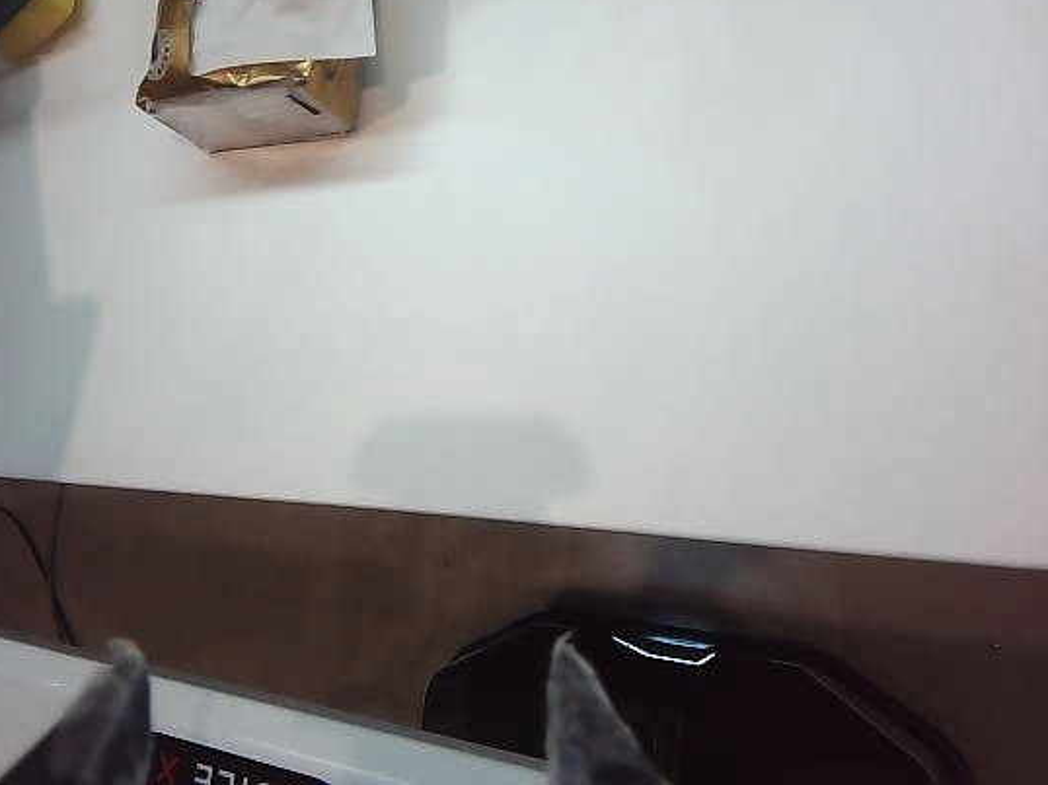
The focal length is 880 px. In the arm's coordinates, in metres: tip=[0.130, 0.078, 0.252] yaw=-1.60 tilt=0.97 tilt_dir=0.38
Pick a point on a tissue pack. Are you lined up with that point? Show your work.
Tissue pack: pixel (258, 6)
Spot straight below the gripper: (924, 618)
Gap right in the image ≈ -0.185 m
Gap up in the image ≈ 0.259 m
Image right, in the arm's axes = (cos(yaw), sin(yaw)) = (cos(-1.60), sin(-1.60)) = (-0.029, -1.000)
Image up, in the arm's axes = (-sin(yaw), cos(yaw)) = (1.000, -0.029)
Move = gap right × image right + gap up × image up = -0.185 × (-0.029, -1.000) + 0.259 × (1.000, -0.029) = (0.264, 0.177) m
Goal = tip + move = (0.130, 0.078) + (0.264, 0.177) = (0.394, 0.255) m
Distance to move = √(0.264² + 0.177²) = 0.318 m
Lined up (within 0.02 m)? 0.318 ≥ 0.02, so no
